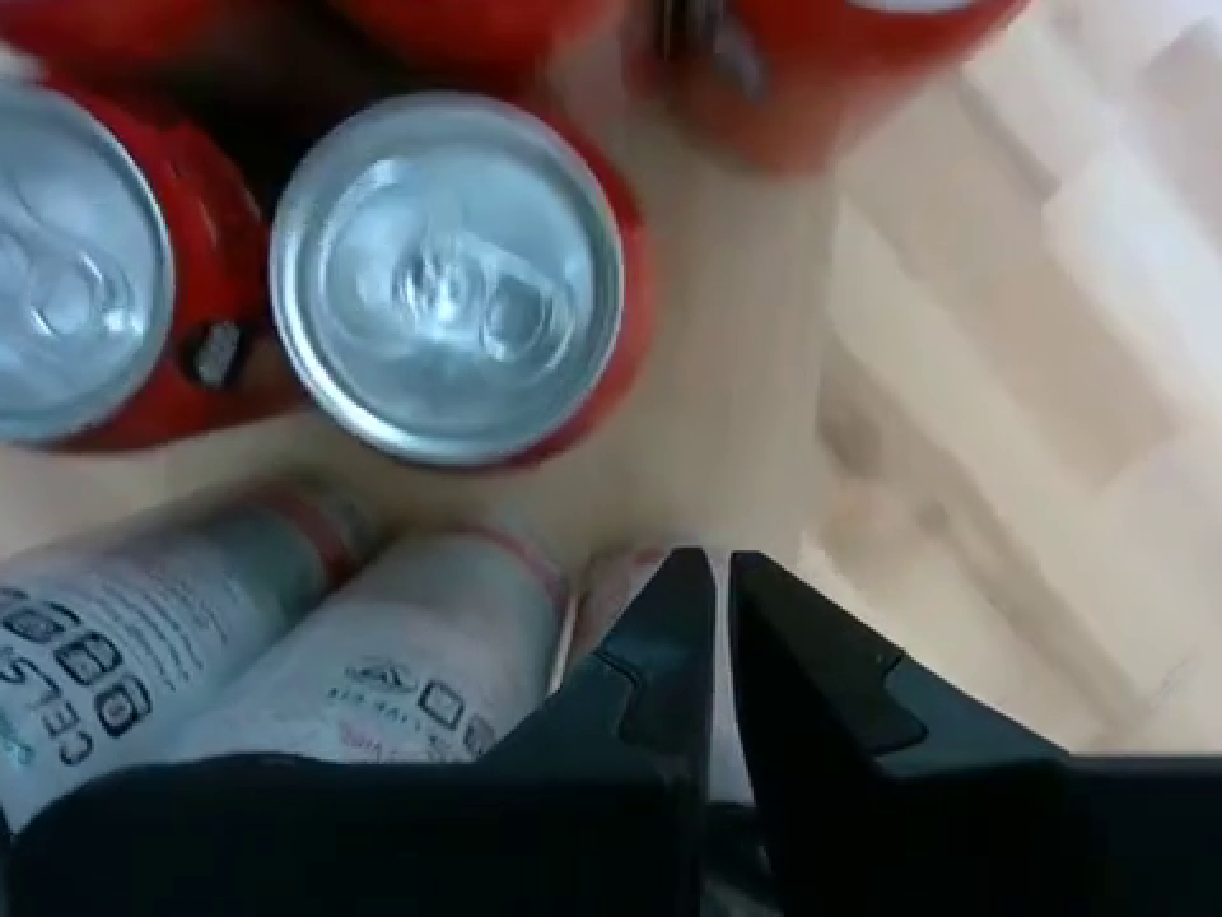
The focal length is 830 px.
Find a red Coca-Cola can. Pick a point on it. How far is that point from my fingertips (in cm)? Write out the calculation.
Where the fingertips would meet: at (735, 596), depth ≈ 10.9 cm
Red Coca-Cola can: at (59, 304), depth ≈ 12.6 cm
Forward = object depth - fingertip depth = 12.6 - 10.9 = 1.7 cm
Right of the fingertips ≈ -10.2 cm
Down from the fingertips ≈ -4.2 cm
Distance = sqrt(forward^2 + right^2 + down^2) = sqrt(1.7^2 + (-10.2)^2 + (-4.2)^2) = 11.2 cm
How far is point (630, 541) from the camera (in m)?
0.275
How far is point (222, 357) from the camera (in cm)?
13.9
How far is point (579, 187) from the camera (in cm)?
12.6
